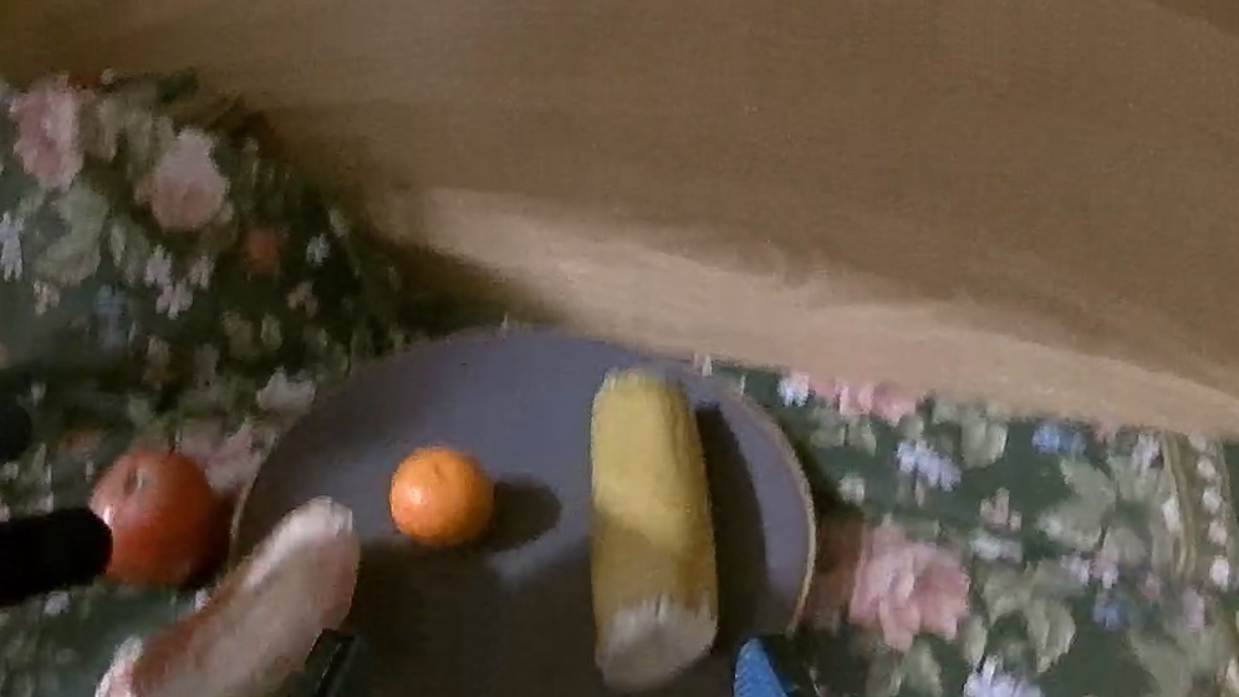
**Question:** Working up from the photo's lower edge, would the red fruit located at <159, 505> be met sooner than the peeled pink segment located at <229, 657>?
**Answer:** No.

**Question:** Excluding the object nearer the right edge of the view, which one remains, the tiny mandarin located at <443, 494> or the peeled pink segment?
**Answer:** The peeled pink segment.

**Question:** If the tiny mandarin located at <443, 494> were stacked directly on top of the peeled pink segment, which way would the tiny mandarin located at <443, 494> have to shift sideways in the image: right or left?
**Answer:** Left.

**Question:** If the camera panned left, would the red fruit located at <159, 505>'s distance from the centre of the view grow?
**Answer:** No.

